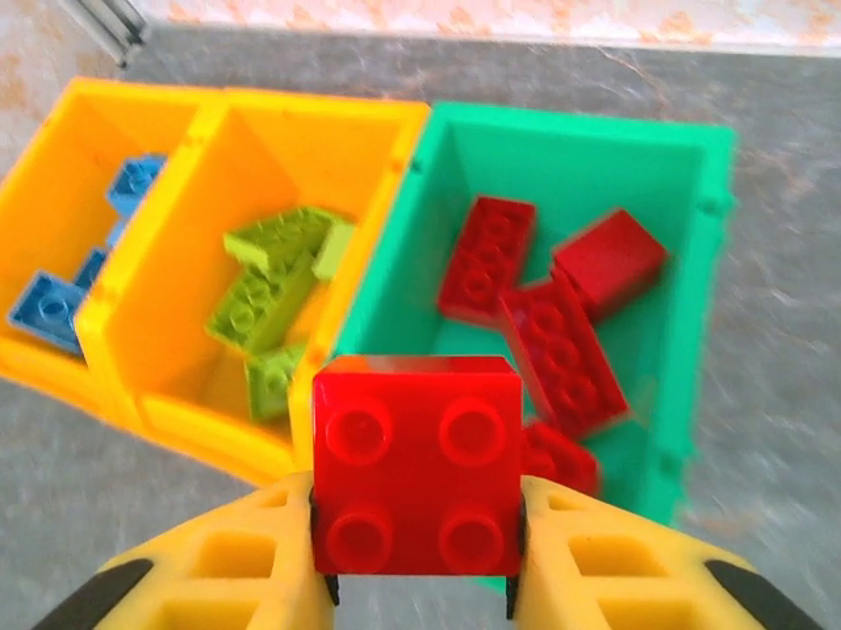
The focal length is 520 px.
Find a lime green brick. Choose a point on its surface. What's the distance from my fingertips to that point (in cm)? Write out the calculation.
Where the fingertips would meet: at (427, 503), depth ~ 9.3 cm
Lime green brick: at (270, 370), depth ~ 26.9 cm
Forward = object depth - fingertip depth = 26.9 - 9.3 = 17.6 cm
Right of the fingertips ~ -8.2 cm
Down from the fingertips ~ -0.4 cm
Straight-line distance = sqrt(forward**2 + right**2 + down**2) = sqrt(17.6**2 + (-8.2)**2 + (-0.4)**2) = 19.4 cm
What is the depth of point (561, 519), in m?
0.07
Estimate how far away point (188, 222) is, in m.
0.26
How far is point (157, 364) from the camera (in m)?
0.26
